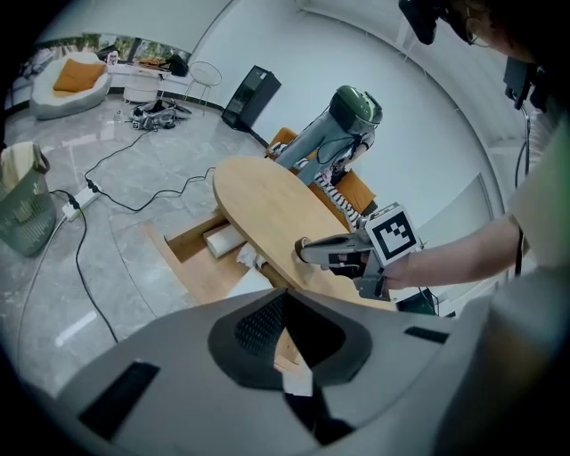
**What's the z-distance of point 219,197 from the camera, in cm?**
~25.2 cm

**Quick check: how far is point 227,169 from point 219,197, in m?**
~0.113 m

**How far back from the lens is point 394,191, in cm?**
~156.6 cm

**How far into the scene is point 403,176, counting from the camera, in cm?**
~143.8 cm

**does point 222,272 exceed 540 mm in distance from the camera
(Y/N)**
N

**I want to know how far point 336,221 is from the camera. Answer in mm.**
~623 mm

